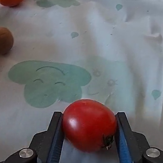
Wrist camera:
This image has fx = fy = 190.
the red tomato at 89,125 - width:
3.2 cm.
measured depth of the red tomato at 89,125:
10.0 cm.
